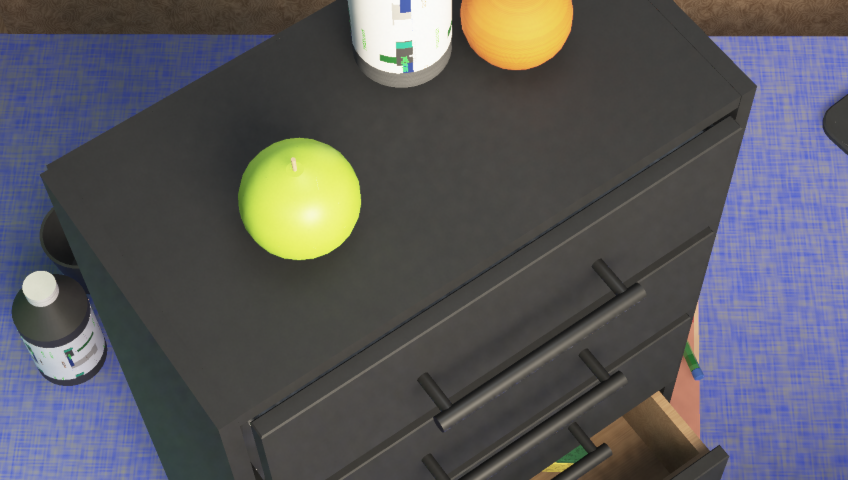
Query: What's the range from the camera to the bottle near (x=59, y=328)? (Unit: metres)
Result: 1.5 m
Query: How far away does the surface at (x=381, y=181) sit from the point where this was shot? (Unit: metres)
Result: 1.0 m
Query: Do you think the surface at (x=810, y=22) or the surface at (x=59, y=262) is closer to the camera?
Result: the surface at (x=59, y=262)
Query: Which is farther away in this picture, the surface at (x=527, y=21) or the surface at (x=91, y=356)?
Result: the surface at (x=91, y=356)
